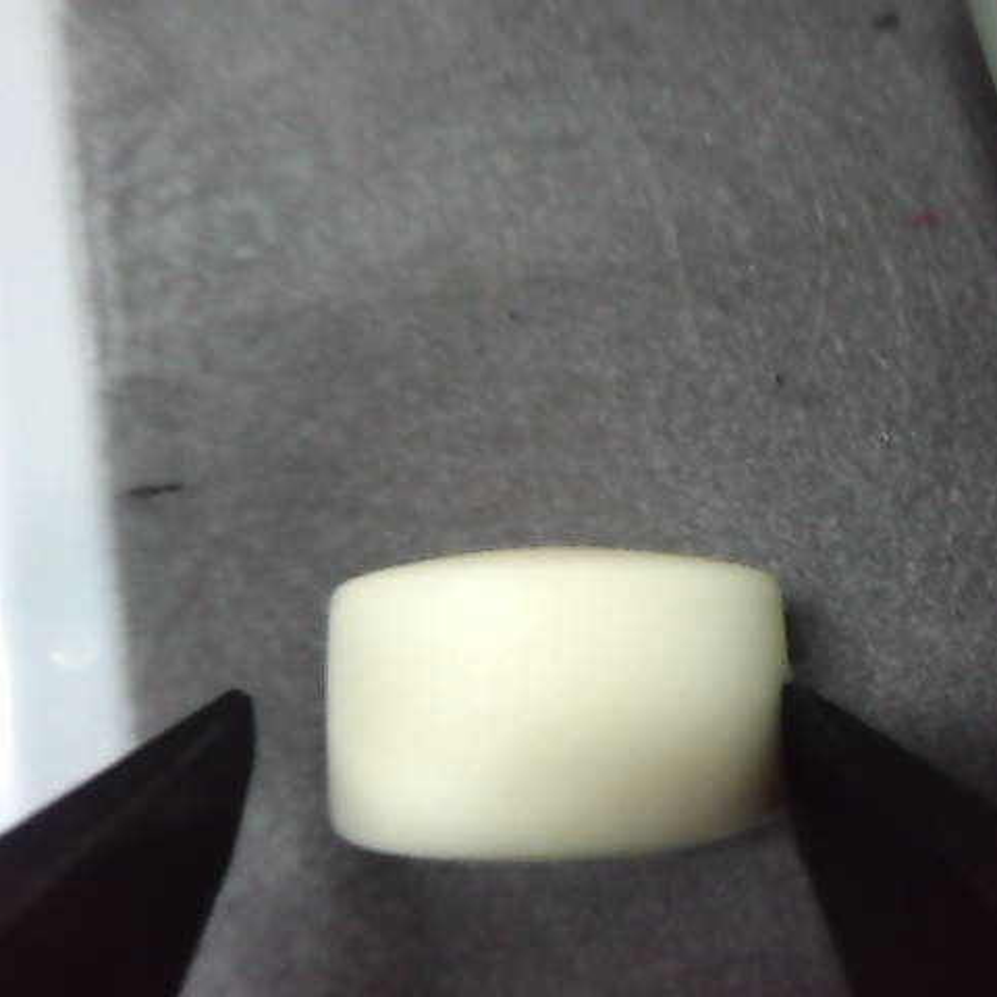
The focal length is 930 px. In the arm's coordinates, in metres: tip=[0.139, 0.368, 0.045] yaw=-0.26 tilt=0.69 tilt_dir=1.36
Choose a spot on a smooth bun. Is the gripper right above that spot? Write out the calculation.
Smooth bun: at (557, 703)
Going straight down, the gripper lands at: (520, 720)
Offset right in the picture ≈ 0.004 m
Offset up in the picture ≈ 0.000 m
Picture right, in the arm's axes = (cos(yaw), sin(yaw)) = (cos(-0.26), sin(-0.26)) = (0.966, -0.257)
Picture up, in the arm's axes = (-sin(yaw), cos(yaw)) = (0.257, 0.966)
Move = offset right · picture right + offset up · picture up = 0.004 · (0.966, -0.257) + 0.000 · (0.257, 0.966) = (0.004, -0.001) m
Goal = tip + move = (0.139, 0.368) + (0.004, -0.001) = (0.143, 0.367) m
Length of the move = √(0.004² + (-0.001)²) = 0.004 m
Lined up (within 0.02 m)? 0.004 < 0.02, so yes
